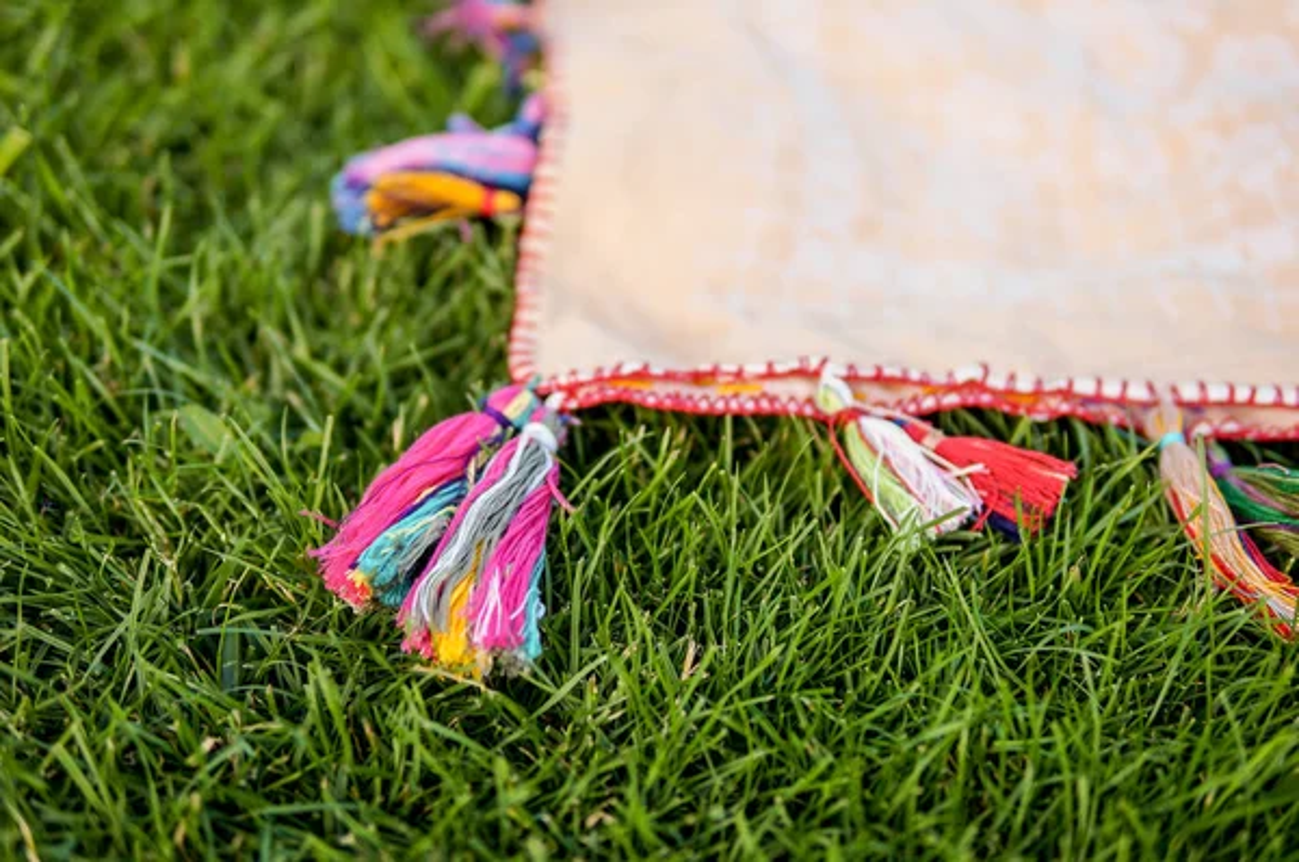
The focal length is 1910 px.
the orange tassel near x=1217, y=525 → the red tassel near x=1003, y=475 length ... 0.064 m.
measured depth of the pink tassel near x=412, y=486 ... 0.558 m.
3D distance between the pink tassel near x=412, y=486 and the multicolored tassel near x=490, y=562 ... 0.038 m.
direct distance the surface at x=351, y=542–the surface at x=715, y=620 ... 0.106 m.
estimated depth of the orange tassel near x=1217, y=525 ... 0.564 m.
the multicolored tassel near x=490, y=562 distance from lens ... 0.537 m.
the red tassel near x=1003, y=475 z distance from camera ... 0.570 m.
